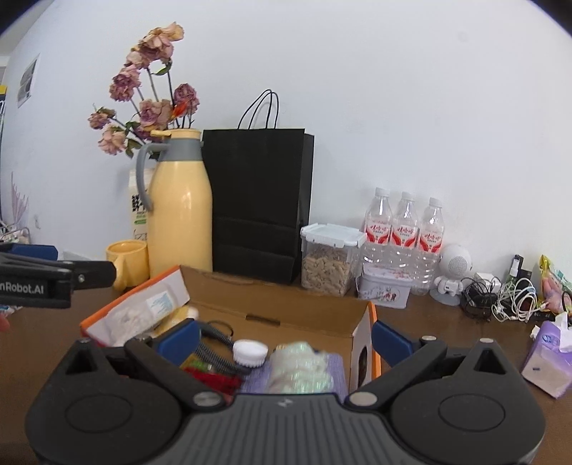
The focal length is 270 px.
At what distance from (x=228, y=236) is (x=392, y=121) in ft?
1.53

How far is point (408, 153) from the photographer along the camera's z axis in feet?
1.74

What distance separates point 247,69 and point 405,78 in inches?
15.70

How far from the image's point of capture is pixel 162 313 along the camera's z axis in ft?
0.92

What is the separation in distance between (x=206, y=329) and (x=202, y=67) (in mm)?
704

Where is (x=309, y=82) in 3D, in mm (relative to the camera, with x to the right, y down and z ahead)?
(53, -422, 540)

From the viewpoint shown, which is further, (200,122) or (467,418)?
(200,122)

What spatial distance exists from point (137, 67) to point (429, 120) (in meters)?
0.68

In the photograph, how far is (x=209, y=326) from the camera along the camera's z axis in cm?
32.0

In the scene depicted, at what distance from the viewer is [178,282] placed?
431 millimetres

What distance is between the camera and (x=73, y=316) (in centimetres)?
35.2

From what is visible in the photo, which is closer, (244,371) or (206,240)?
(244,371)

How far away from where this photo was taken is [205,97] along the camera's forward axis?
0.62 metres

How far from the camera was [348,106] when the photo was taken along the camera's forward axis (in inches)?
21.10

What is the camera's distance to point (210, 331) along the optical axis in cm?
31.9

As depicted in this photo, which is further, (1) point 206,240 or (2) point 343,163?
(2) point 343,163

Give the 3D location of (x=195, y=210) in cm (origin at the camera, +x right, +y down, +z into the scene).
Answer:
(-17.1, -8.8, 47.2)

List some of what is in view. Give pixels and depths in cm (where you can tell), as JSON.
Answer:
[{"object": "white cap", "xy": [250, 352], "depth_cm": 28.5}, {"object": "box", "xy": [279, 304], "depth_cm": 41.2}, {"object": "purple tissue pack", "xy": [547, 357]}, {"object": "purple cloth", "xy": [257, 377], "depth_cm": 26.4}]
